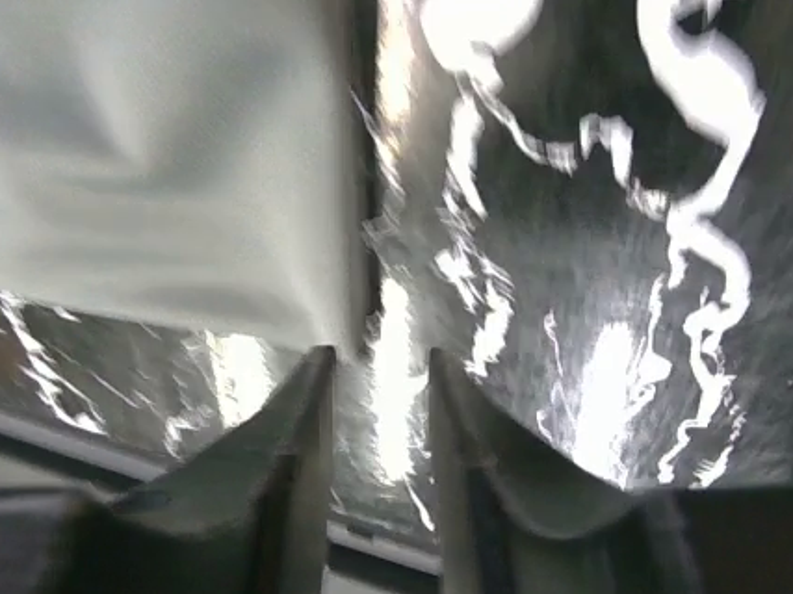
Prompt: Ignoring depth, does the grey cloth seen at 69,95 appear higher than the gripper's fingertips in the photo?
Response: Yes

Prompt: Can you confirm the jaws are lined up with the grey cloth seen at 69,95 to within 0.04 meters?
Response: No

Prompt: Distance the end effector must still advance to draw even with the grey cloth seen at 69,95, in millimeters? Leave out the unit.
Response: 77

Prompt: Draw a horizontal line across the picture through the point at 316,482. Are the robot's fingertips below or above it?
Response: Above

